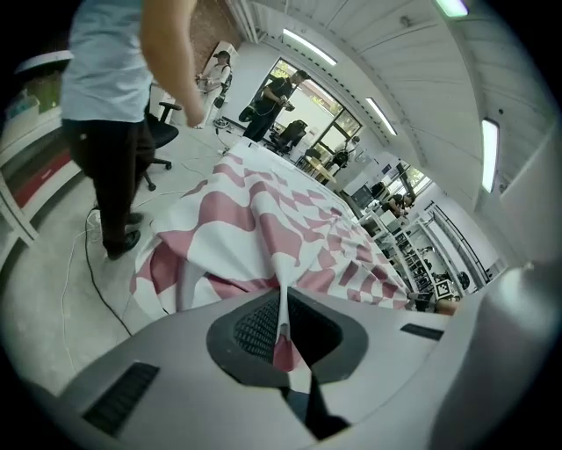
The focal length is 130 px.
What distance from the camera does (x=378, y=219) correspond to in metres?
2.451

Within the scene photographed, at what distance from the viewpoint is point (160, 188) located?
1027 mm

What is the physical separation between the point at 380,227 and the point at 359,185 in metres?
3.786

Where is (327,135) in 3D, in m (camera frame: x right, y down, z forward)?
(1.770, -3.530, 4.566)

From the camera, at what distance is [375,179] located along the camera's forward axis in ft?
18.077

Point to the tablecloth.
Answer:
(272, 224)

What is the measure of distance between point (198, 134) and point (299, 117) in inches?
141.99

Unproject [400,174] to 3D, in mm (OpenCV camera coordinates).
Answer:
(6196, -2674, 5453)

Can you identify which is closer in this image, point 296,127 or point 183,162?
point 183,162

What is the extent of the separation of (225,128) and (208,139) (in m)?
1.292

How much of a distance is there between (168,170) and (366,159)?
19.768ft

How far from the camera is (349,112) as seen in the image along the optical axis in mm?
3851

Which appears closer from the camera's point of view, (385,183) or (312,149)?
(312,149)

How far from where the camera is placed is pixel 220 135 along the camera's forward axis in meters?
2.588

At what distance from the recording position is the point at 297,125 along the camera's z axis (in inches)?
107.53

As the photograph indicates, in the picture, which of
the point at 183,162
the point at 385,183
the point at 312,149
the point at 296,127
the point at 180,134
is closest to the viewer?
the point at 183,162

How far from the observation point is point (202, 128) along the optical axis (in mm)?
2318

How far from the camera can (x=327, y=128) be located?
433.1 cm
